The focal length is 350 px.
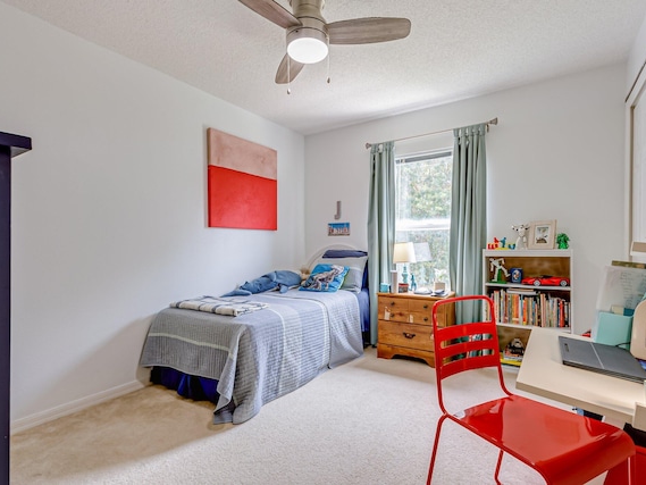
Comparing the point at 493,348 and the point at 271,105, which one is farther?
the point at 271,105

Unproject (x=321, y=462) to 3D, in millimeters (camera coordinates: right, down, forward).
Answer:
(-4, 1154, 1836)

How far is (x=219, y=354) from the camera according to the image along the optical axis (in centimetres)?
246

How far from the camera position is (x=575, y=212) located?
2930mm

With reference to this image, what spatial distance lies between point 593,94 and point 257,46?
108 inches

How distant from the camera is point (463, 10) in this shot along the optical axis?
6.98 feet

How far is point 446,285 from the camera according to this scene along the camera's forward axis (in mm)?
3553

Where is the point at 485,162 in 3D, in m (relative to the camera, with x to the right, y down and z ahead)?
(1.55, -0.76, 3.30)

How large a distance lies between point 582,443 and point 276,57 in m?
2.88

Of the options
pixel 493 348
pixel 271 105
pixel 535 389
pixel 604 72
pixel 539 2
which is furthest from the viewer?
pixel 271 105

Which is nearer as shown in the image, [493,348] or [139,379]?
[493,348]

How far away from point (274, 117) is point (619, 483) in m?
3.97

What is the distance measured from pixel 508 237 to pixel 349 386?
1.99 m

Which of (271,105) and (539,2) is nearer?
(539,2)

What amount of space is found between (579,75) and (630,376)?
289 centimetres

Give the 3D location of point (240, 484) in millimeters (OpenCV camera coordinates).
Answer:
(-395, 1157, 1687)

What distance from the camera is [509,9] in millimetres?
2117

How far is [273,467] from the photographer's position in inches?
71.0

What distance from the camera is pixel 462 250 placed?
337 centimetres

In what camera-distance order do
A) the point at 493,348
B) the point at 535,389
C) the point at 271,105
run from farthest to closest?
the point at 271,105, the point at 493,348, the point at 535,389

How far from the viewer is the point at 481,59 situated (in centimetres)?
270

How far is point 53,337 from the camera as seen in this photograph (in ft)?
7.87

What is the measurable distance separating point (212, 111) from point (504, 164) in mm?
2853
